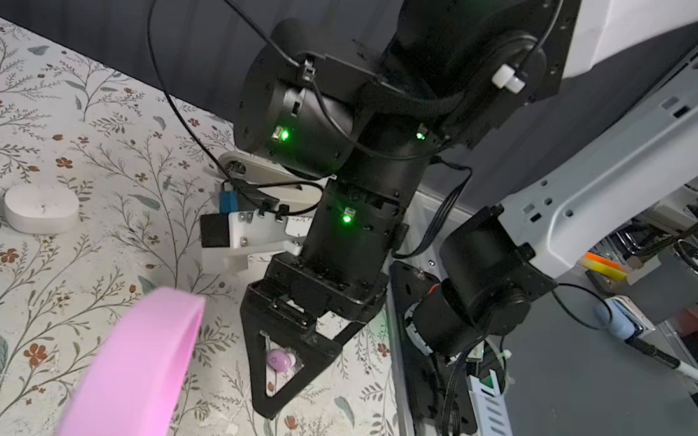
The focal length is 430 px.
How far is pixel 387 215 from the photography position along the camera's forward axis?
278 mm

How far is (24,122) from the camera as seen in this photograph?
403 millimetres

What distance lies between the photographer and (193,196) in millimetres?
466

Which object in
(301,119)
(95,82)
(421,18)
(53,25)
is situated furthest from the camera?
(53,25)

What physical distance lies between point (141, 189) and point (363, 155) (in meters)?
0.28

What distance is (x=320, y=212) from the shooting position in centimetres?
28.4

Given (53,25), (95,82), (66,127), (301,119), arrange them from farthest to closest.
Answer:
(53,25)
(95,82)
(66,127)
(301,119)

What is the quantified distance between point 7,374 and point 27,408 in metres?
0.03

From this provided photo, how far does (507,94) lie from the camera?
9.43 inches

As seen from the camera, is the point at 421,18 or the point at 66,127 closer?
the point at 421,18

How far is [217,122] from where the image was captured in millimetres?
596

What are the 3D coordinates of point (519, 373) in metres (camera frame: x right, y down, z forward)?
(0.195, 0.176, 0.560)

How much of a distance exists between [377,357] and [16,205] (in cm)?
36.7

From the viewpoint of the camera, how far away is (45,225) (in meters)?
0.32

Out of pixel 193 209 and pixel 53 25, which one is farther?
pixel 53 25

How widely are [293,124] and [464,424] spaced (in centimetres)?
34.7

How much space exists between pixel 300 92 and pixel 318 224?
0.281 feet

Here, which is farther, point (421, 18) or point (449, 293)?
point (449, 293)

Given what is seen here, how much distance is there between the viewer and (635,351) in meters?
0.75

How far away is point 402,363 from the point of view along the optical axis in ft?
1.53

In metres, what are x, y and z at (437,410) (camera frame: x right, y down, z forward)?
(0.082, 0.176, 0.433)

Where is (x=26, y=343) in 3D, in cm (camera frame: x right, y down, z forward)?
(-23.6, 8.5, 26.4)

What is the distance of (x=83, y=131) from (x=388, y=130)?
36.8 cm
